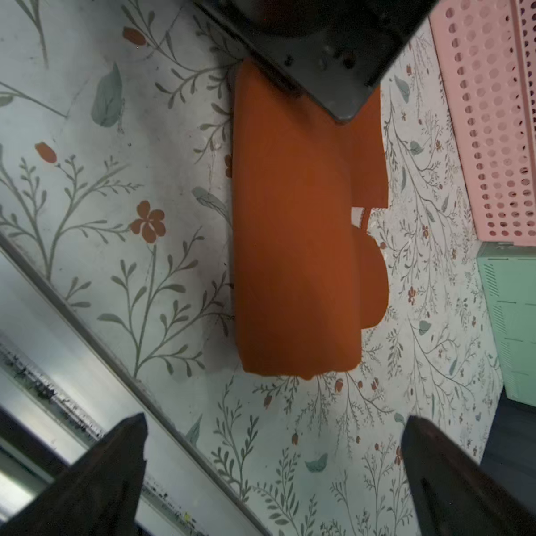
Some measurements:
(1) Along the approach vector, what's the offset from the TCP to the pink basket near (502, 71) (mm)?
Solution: 335
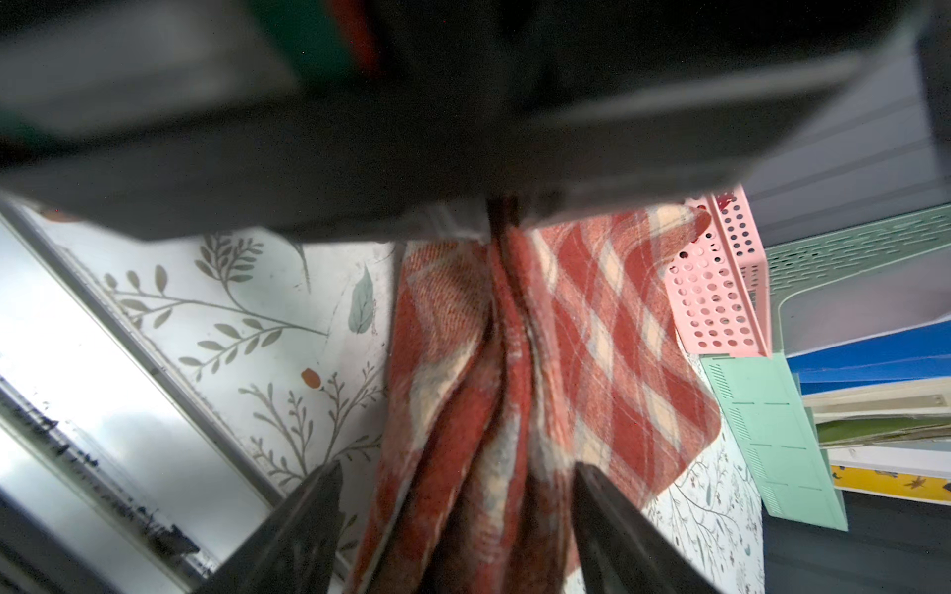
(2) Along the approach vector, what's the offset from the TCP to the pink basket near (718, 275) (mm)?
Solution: 296
